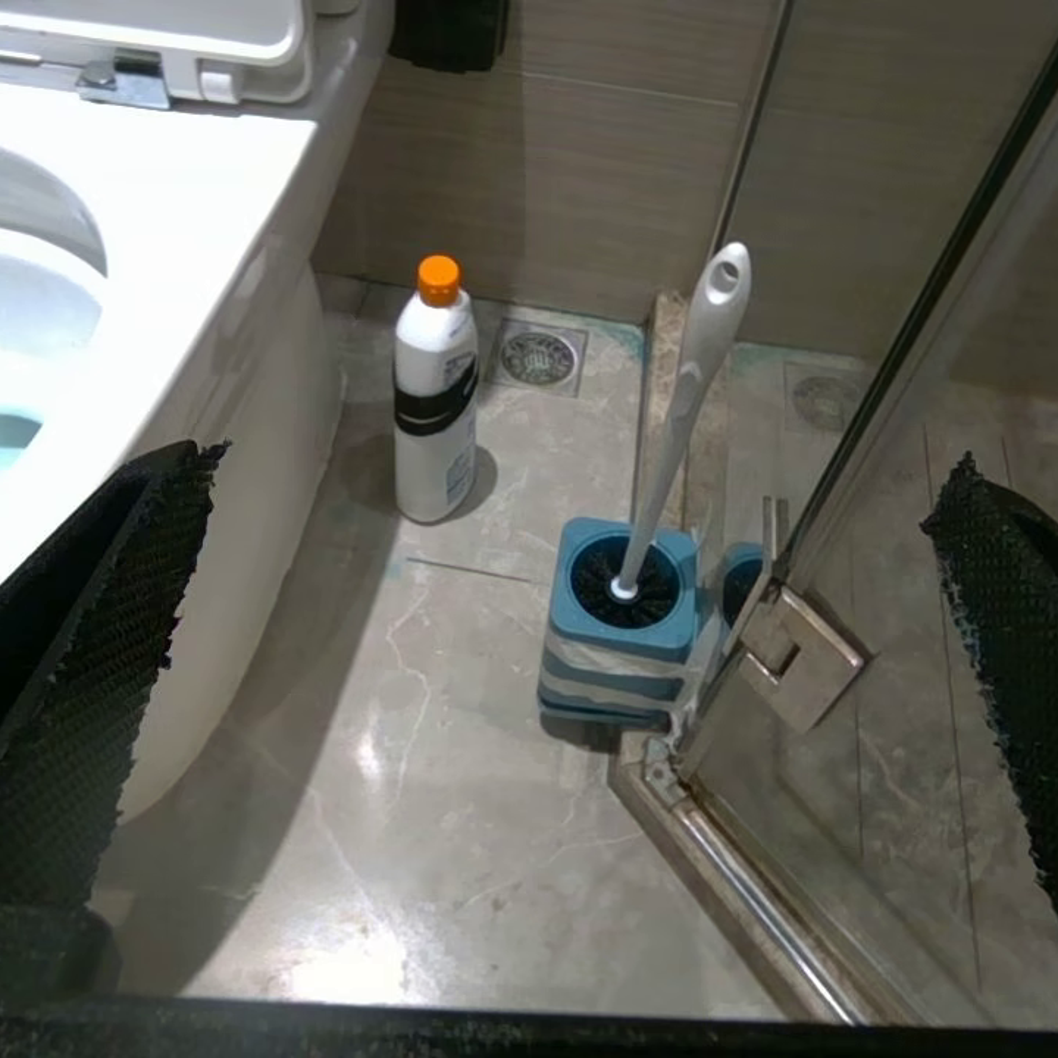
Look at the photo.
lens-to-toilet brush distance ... 0.659 meters.
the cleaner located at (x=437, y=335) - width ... 0.068 meters.
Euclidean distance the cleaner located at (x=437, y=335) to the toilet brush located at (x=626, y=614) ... 0.255 meters.
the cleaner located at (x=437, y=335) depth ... 0.721 meters.
